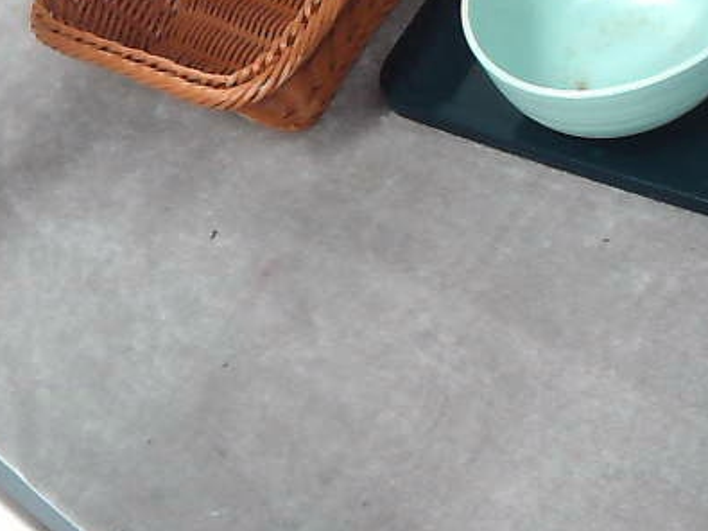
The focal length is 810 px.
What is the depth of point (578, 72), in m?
0.369
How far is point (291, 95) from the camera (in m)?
0.387
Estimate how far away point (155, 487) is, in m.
0.368
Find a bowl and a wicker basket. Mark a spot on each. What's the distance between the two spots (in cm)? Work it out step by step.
Bowl: at (604, 40), depth ≈ 37.1 cm
Wicker basket: at (255, 31), depth ≈ 45.6 cm
Gap in the image plane ≈ 17.9 cm
Depth gap = 45.6 − 37.1 = 8.5 cm
Straight-line distance = √(gap in the image plane² + depth gap²) = √(17.9² + 8.5²) = 19.8 cm
